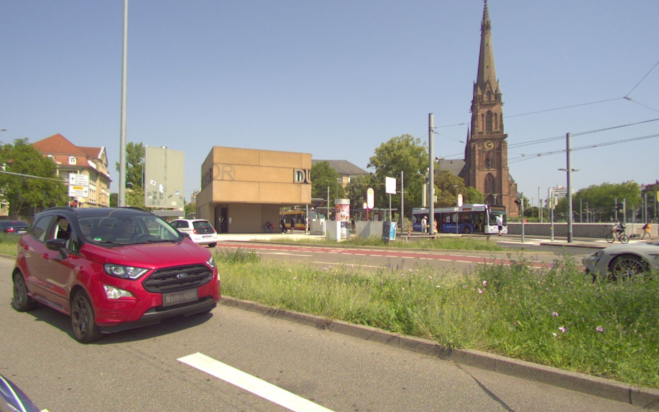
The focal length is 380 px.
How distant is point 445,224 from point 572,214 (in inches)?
612

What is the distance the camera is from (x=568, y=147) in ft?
85.2

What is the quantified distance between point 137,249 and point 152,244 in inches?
14.5

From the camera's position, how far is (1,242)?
1767 cm

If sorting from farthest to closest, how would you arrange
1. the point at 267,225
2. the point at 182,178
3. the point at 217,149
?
the point at 267,225
the point at 217,149
the point at 182,178

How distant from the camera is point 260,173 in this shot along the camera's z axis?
34.7 meters

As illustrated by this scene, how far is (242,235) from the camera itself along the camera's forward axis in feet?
118

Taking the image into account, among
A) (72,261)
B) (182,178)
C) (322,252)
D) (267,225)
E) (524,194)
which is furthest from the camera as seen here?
(267,225)

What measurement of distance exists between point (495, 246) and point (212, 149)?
81.8ft

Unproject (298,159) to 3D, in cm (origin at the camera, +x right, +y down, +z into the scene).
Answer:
(-295, -426, 3618)

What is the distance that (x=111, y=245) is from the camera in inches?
205

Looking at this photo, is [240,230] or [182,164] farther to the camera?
[240,230]

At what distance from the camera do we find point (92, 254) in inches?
182

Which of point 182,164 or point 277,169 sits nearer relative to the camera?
point 182,164

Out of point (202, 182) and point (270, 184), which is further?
point (202, 182)

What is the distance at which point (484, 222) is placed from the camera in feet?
121

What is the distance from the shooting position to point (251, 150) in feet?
113

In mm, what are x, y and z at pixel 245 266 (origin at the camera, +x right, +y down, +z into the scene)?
(-1959, 1357, 8802)

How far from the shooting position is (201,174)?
43331 millimetres

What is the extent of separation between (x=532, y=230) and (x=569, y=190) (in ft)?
60.7

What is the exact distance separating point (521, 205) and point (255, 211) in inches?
922

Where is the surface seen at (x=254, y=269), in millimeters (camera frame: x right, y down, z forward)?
(-1731, 1416, 8728)

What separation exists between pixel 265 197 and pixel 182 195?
78.0ft
